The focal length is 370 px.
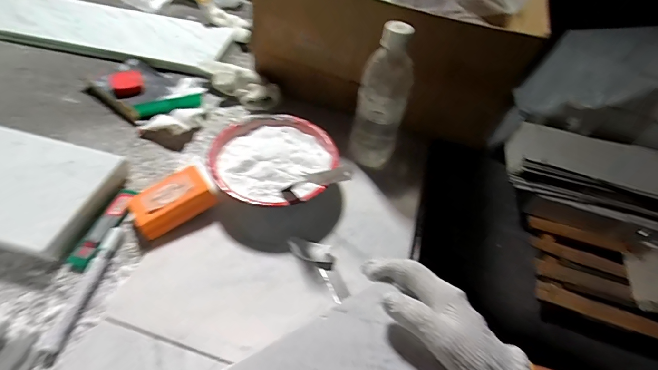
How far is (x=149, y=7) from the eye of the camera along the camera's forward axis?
2.843 feet

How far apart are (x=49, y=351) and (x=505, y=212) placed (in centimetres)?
134.5

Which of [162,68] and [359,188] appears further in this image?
[162,68]

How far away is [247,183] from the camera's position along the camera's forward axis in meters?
0.479

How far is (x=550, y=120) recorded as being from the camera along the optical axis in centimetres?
135.5

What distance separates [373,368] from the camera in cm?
30.5

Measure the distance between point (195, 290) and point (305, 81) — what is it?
1.245 ft

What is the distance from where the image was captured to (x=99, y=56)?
27.75 inches

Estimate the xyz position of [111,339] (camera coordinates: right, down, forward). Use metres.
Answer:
(-0.222, 0.157, 0.377)

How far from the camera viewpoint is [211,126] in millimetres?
608

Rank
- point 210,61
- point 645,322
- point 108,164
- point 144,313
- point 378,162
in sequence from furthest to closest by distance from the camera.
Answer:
point 645,322 > point 210,61 > point 378,162 > point 108,164 > point 144,313

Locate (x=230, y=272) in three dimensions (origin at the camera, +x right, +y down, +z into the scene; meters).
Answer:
(-0.115, 0.102, 0.433)

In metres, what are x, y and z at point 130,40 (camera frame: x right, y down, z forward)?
(-0.388, -0.281, 0.719)

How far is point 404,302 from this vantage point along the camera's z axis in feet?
1.015

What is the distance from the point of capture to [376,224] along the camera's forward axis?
0.505 meters

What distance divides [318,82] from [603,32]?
3.551 feet

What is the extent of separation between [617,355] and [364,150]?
125.0 cm

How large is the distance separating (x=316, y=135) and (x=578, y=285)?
1.160 meters

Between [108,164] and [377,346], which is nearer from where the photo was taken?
[377,346]

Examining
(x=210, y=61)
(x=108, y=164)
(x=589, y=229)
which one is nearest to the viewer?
(x=108, y=164)

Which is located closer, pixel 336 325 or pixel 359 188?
pixel 336 325

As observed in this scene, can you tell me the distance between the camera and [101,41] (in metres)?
0.714

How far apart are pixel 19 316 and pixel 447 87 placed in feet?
2.054
